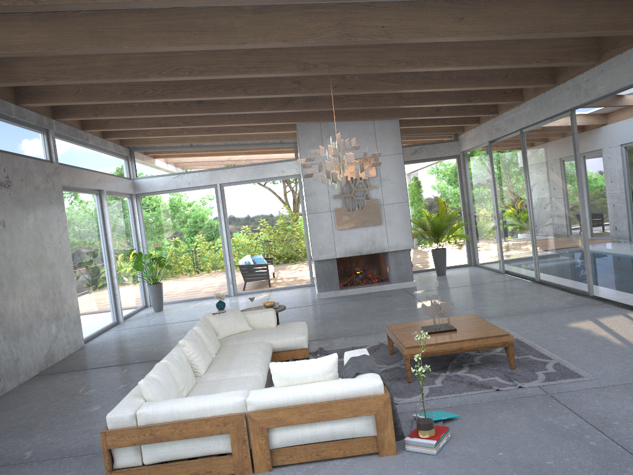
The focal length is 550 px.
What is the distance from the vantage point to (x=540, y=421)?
3982 millimetres

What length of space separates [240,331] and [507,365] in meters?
3.24

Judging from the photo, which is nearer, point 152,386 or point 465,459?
point 465,459

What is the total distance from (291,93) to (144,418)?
5386 millimetres

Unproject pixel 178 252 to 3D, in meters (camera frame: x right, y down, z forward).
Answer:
(-3.16, 0.33, 12.59)

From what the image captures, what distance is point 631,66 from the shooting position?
625 cm

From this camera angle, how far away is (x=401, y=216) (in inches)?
432

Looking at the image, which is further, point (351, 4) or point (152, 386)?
point (351, 4)

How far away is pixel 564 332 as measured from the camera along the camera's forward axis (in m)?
6.29

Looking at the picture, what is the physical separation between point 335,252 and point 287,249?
7.83 ft

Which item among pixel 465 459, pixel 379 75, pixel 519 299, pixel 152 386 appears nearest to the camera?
pixel 465 459

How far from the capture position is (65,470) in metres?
4.14

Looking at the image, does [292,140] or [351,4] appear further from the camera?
[292,140]

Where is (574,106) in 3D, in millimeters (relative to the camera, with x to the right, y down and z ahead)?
(3588, -1818, 7621)

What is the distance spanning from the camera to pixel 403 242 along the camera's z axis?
10994 millimetres

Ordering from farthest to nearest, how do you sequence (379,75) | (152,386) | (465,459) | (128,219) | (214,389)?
(128,219)
(379,75)
(214,389)
(152,386)
(465,459)

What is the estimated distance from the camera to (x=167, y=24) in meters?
5.50

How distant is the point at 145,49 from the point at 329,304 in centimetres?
591

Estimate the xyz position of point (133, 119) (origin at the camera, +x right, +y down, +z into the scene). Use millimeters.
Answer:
(-3394, -2180, 10150)

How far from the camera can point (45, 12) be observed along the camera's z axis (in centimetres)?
546

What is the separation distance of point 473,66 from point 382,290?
5339 millimetres

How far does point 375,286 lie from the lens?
36.3 ft

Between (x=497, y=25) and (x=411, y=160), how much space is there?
7.46 m
